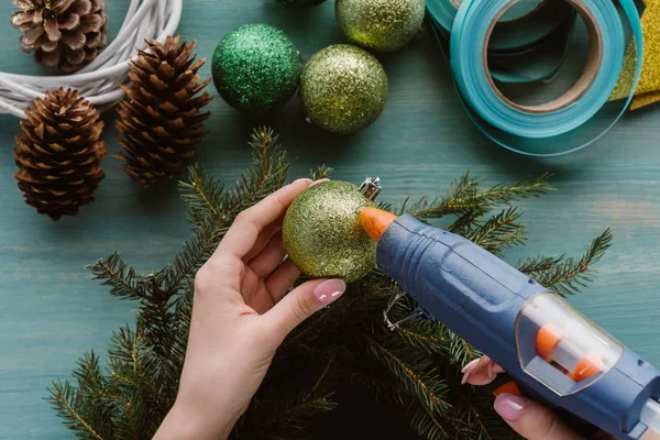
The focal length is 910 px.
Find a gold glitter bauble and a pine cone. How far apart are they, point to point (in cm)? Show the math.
Gold glitter bauble: at (329, 232), depth: about 51.0 cm
Pine cone: at (162, 111), depth: about 63.5 cm
Offset in the image plane: about 14.3 cm
Depth offset = 63.5 - 51.0 = 12.5 cm
Straight-line distance = sqrt(offset in the image plane^2 + depth offset^2) = sqrt(14.3^2 + 12.5^2) = 19.0 cm
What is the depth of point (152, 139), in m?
0.642
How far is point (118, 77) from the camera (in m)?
0.669
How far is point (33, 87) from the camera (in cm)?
66.9
